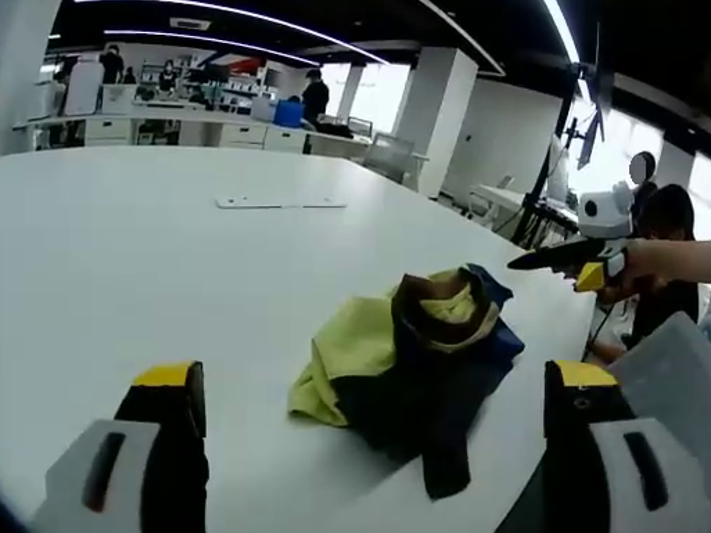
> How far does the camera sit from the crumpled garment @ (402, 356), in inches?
8.1 inches.
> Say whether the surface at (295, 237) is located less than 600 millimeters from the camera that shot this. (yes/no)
Yes.
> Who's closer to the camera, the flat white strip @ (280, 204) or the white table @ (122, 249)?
The white table.
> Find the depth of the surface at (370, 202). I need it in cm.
73.8 centimeters.
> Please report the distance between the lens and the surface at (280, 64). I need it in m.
5.485 meters.
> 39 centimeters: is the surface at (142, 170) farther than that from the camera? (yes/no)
Yes.
